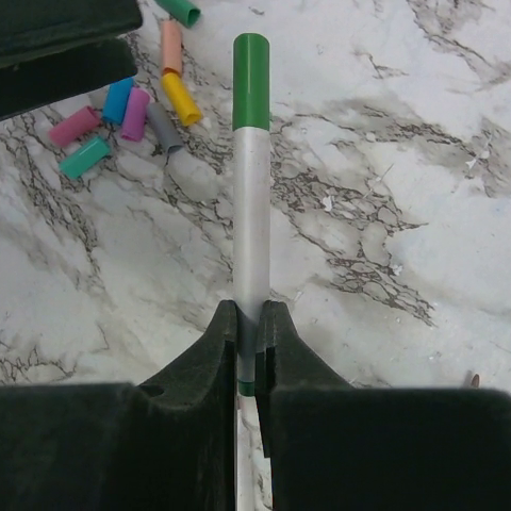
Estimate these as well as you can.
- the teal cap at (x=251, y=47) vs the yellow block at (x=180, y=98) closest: The teal cap
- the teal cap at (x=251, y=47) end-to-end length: 1 in
